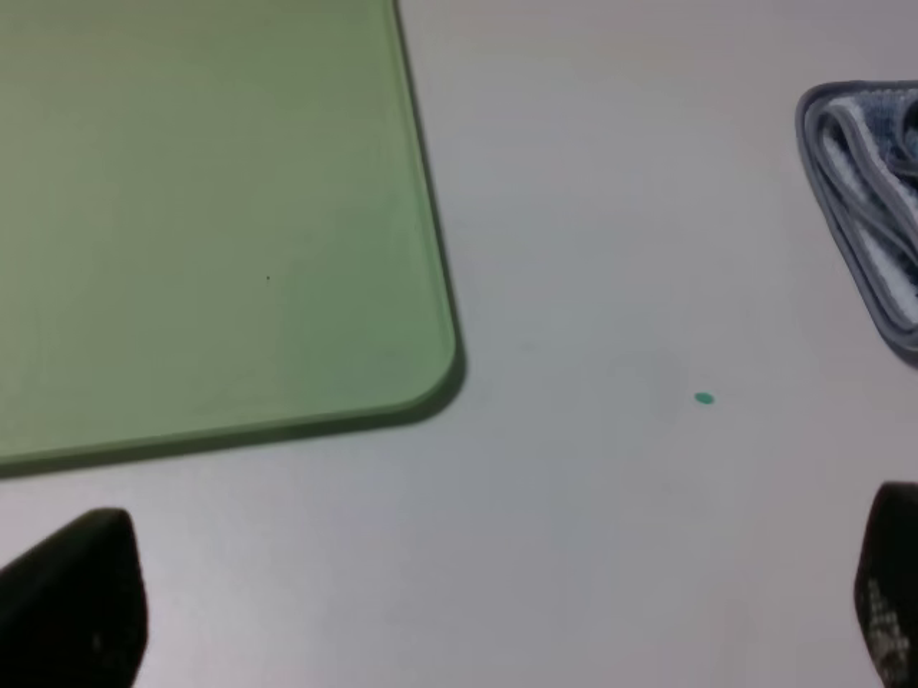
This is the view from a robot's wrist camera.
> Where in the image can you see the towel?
875,188
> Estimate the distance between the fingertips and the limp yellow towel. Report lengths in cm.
Can't see any limp yellow towel.
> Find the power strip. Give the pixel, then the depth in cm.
No power strip in view.
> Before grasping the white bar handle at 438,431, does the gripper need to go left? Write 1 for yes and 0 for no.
Not in view.
